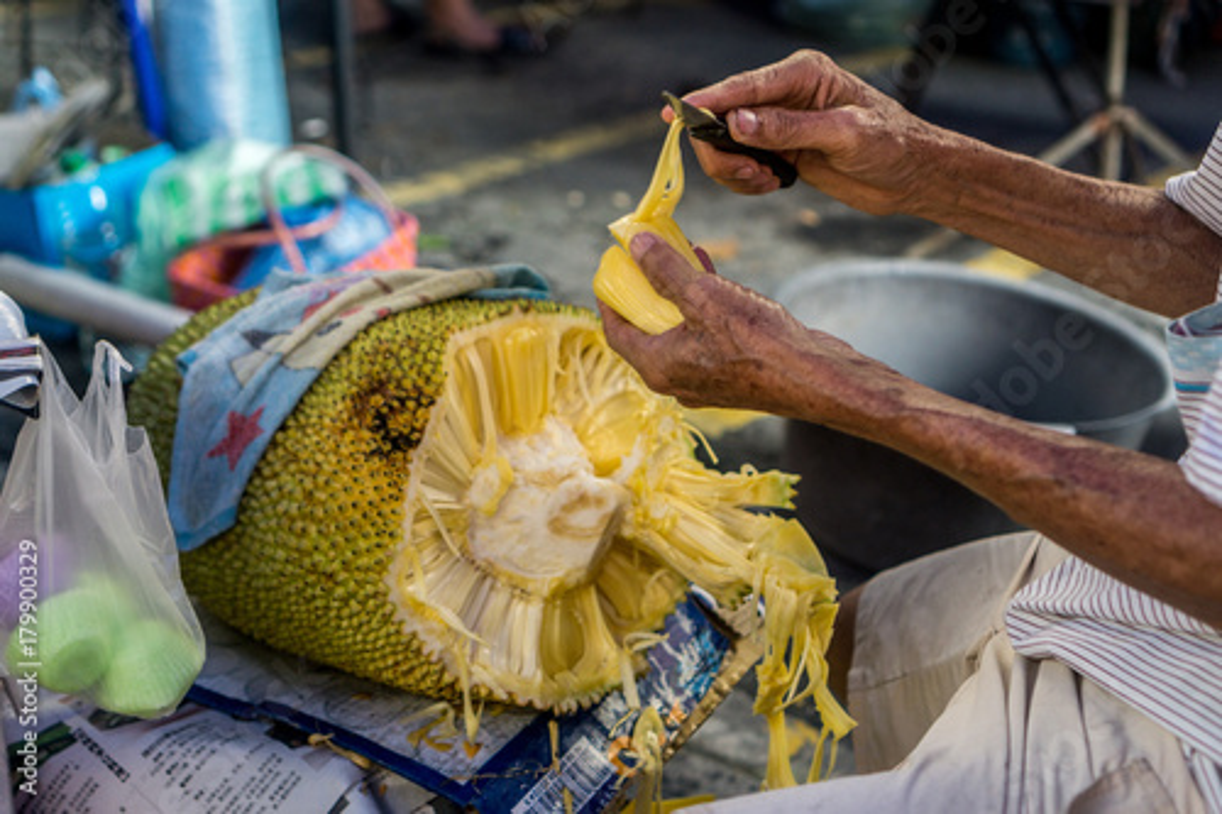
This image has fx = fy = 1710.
estimated depth of the knife at [724, 138]: 1119 millimetres
the jackfruit at [492, 514] camera distance: 1122 millimetres
nearer of the surface at [404, 372] and the metal bowl at [966, 365]: the surface at [404, 372]
the surface at [707, 507] z-depth: 1163 millimetres
